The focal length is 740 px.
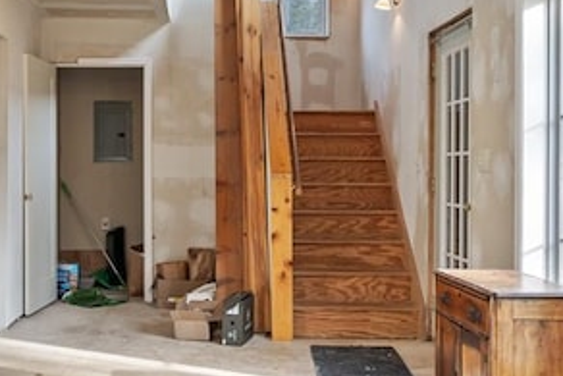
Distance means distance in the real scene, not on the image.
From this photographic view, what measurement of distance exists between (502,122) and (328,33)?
4.63 metres

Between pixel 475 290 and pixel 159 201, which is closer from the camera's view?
pixel 475 290

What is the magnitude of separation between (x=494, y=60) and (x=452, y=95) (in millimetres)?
1045

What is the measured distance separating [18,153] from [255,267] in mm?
2072

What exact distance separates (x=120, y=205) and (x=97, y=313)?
1938 millimetres

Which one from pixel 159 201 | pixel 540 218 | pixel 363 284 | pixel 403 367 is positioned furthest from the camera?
pixel 159 201

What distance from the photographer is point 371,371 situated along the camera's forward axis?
4.47 meters

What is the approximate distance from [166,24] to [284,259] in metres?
2.79

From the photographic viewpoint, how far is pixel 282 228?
5.26 meters

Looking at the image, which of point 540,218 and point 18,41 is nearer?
point 540,218

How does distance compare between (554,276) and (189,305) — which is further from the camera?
(189,305)

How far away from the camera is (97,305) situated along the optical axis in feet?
21.1

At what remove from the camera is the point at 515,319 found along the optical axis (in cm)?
295

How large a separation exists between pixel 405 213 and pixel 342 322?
3.79ft

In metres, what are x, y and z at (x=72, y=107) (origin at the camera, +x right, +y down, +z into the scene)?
(-2.27, -0.88, 7.79)

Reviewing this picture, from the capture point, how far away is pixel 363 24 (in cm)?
806

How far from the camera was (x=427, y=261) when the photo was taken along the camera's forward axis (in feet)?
17.7

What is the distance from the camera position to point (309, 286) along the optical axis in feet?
18.2

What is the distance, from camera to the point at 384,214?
618cm

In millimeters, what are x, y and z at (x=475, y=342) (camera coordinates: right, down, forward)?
(777, 630, 3115)

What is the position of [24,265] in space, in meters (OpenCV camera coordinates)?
(-2.09, 0.63, 5.76)

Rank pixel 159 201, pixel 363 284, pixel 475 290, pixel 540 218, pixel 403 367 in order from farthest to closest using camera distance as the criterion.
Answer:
1. pixel 159 201
2. pixel 363 284
3. pixel 403 367
4. pixel 540 218
5. pixel 475 290

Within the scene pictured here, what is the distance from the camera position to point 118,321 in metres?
5.81
